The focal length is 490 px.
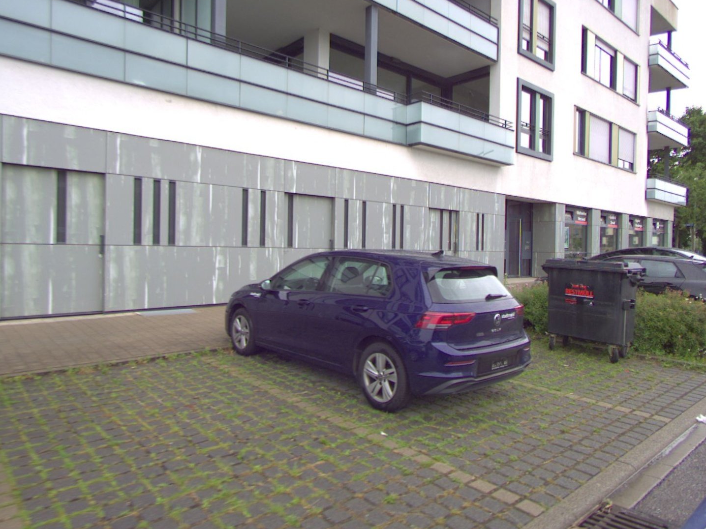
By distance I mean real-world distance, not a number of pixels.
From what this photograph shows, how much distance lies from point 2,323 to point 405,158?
10.3 metres

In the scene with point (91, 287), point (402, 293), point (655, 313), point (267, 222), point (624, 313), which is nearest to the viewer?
point (402, 293)

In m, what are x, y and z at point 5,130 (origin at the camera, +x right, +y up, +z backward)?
(-5.55, 2.07, -7.52)

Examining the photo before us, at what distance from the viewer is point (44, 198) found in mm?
8060

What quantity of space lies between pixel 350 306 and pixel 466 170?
12.0 metres

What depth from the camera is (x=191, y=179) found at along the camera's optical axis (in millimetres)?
9629

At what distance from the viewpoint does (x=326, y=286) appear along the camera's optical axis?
540 centimetres

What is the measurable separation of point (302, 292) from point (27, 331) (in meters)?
4.39

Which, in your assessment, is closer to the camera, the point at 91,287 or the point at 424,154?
the point at 91,287

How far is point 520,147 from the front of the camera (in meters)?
18.0

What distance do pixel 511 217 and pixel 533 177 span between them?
186 cm

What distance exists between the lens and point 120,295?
882 cm

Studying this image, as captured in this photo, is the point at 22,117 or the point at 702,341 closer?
the point at 702,341

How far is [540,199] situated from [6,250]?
19.1 metres

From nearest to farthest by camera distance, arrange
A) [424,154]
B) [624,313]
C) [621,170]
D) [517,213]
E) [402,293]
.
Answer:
[402,293] → [624,313] → [424,154] → [517,213] → [621,170]

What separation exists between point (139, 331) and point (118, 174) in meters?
3.14

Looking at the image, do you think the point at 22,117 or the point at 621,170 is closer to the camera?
the point at 22,117

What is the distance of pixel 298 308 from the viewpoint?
18.4 feet

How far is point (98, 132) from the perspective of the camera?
845cm

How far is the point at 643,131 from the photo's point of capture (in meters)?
26.5

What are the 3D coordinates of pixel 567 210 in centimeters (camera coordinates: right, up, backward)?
(925, 225, -2146)

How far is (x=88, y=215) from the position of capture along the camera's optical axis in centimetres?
854

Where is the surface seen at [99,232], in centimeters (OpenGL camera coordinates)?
(-461, 55, -868)
